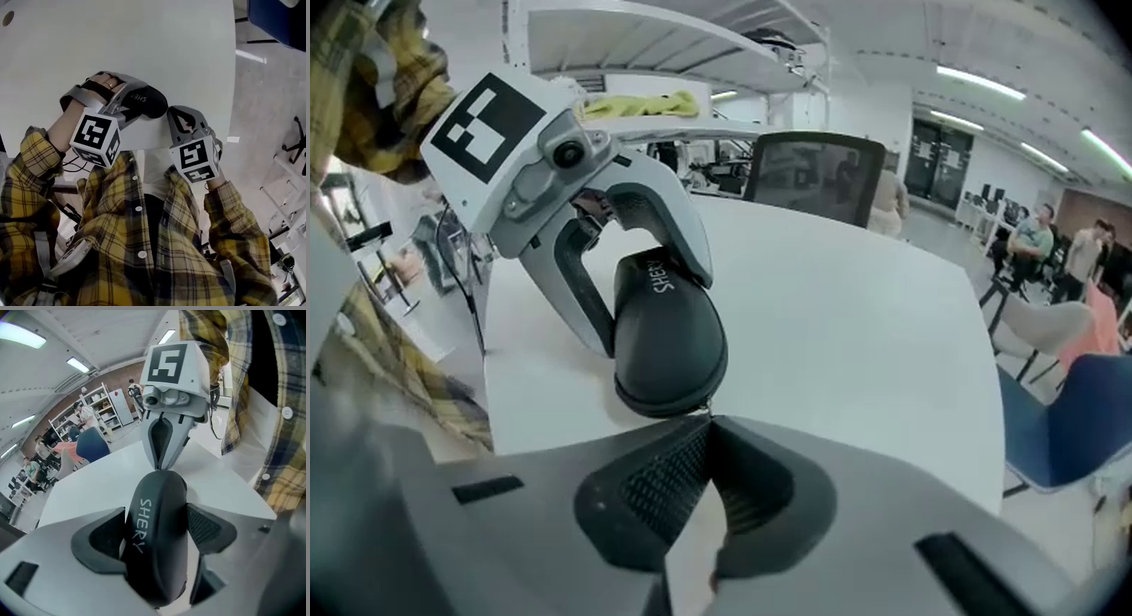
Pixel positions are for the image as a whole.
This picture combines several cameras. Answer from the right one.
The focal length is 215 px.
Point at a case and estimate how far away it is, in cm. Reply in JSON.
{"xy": [666, 337], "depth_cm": 11.1}
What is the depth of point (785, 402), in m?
0.135
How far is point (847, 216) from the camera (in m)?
0.607
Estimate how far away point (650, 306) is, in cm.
12.0
